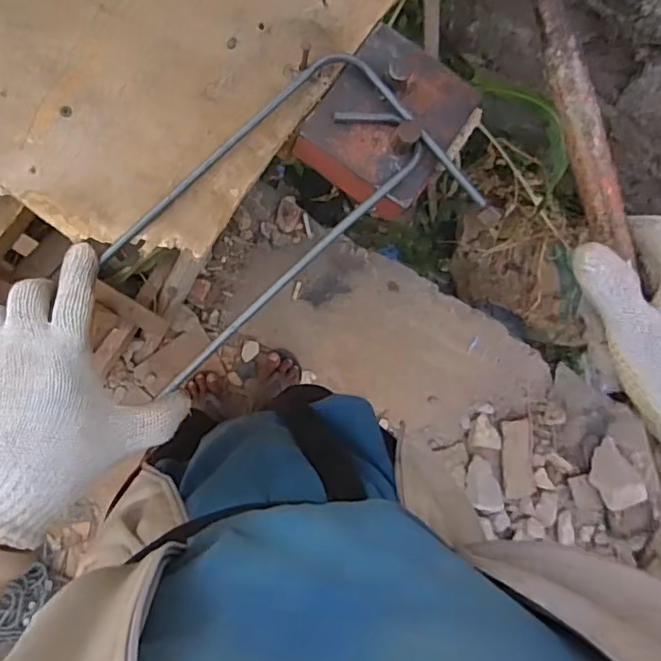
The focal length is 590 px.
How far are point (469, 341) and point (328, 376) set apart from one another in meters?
0.348

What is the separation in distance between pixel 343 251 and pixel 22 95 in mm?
1095

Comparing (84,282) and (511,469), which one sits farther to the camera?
(511,469)

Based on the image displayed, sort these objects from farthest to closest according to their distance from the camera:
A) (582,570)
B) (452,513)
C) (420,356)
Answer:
(420,356) > (452,513) > (582,570)

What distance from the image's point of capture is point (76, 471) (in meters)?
0.329

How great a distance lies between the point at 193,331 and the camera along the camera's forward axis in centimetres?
137.1

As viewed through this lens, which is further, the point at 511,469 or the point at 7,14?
the point at 511,469

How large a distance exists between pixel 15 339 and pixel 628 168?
1.714 m

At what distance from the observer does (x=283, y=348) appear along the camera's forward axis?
1394 mm

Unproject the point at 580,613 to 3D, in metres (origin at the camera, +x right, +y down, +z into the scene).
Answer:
(0.103, 0.118, 0.285)

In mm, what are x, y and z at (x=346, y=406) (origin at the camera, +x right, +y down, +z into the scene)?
(10, 72, 623)

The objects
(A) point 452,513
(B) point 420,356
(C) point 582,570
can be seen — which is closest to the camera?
(C) point 582,570

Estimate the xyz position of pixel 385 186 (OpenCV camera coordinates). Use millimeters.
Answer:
(34, -101, 400)

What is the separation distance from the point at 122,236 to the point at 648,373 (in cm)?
32.9

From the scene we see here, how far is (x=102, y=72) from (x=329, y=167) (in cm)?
17.1

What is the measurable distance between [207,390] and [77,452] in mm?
1052

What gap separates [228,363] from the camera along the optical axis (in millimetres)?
1405

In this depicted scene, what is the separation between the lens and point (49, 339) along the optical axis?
0.328m

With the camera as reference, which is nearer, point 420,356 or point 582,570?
point 582,570

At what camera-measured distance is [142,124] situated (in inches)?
14.59

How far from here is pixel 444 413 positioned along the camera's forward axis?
148.0cm

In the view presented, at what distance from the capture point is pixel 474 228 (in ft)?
6.147

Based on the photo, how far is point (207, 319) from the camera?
138.5 centimetres
